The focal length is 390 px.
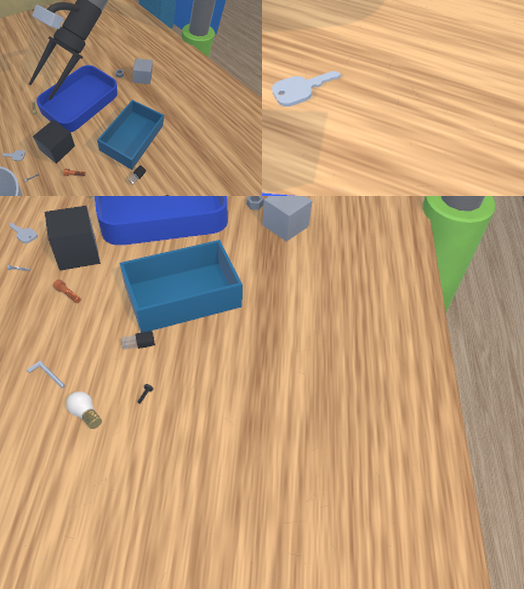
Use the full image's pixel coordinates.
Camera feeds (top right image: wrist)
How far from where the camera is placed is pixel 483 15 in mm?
309

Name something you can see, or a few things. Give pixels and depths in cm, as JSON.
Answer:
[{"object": "key", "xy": [299, 88], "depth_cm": 24.0}]

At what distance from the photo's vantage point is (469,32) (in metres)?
0.292

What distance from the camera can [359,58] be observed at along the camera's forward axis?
26.7 cm

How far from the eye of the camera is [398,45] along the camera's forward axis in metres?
0.278
